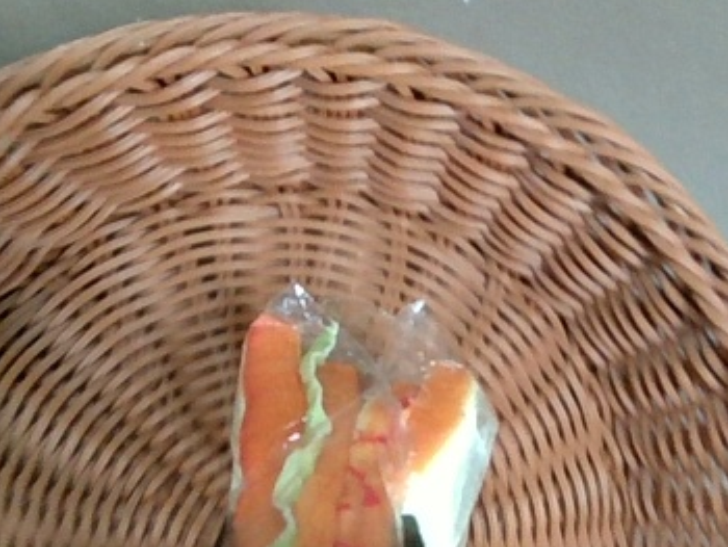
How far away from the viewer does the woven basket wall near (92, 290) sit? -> Approximately 0.227 metres.
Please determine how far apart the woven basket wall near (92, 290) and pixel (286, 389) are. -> Looks like 0.089 metres.
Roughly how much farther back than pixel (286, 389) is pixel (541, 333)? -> I'd say 0.078 metres.
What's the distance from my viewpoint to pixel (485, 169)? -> 0.214 metres.
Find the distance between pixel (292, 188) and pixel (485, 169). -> Around 0.058 metres.
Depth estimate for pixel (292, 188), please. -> About 0.237 metres.
